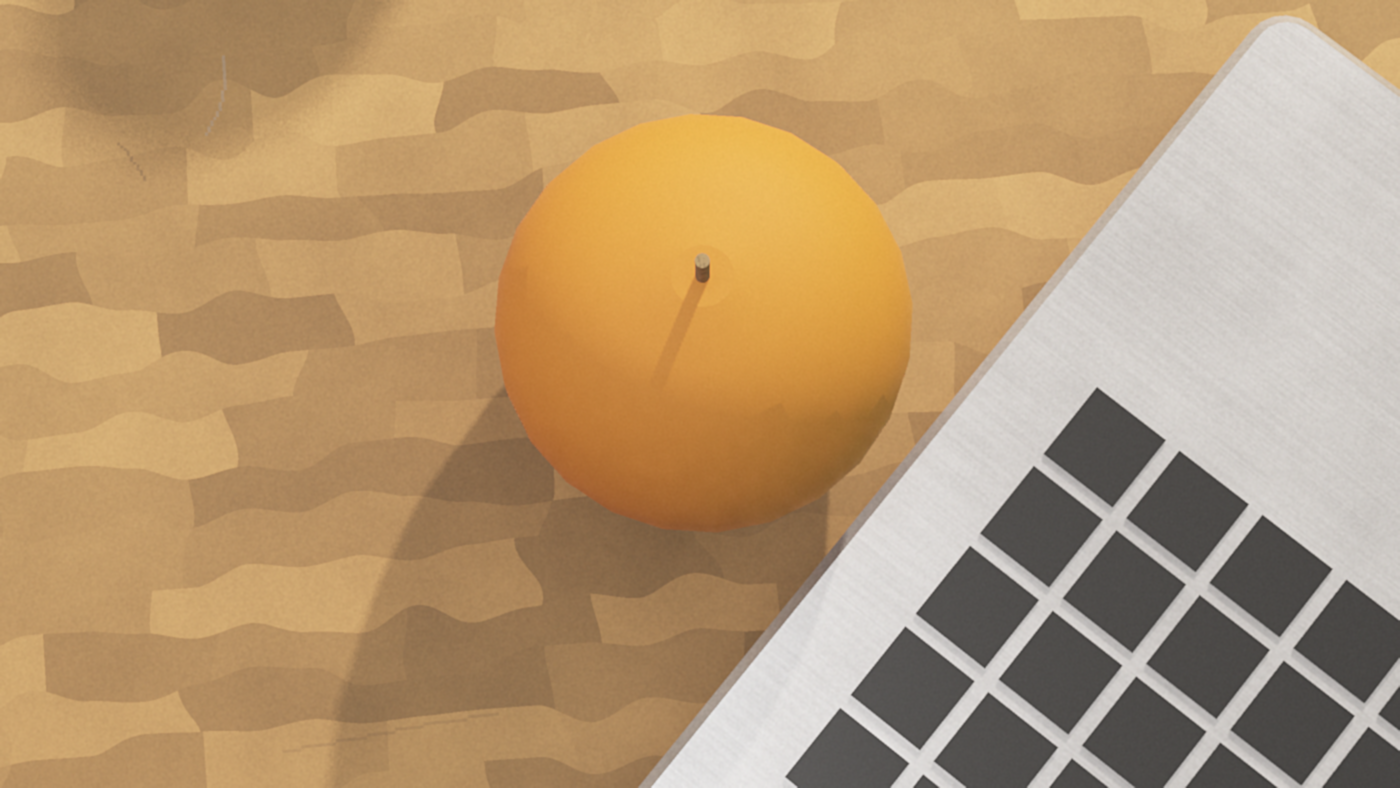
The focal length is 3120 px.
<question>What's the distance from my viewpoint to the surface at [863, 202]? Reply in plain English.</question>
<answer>The distance between the lens and the surface at [863, 202] is 0.543 metres.</answer>
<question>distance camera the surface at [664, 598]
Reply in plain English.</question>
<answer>The depth of the surface at [664, 598] is 0.580 metres.</answer>
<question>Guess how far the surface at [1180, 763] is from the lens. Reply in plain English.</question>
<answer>Looking through the camera, the surface at [1180, 763] is about 0.560 metres away.</answer>
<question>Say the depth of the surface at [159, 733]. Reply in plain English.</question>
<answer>Judging by eye, the surface at [159, 733] is 0.575 metres from the camera.</answer>
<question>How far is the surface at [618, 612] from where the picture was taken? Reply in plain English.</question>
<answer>From the lens, the surface at [618, 612] is about 0.579 metres away.</answer>
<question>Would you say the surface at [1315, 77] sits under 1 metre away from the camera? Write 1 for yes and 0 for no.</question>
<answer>1</answer>
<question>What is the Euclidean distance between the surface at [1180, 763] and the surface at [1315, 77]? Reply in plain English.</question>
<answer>The distance from the surface at [1180, 763] to the surface at [1315, 77] is 0.132 metres.</answer>
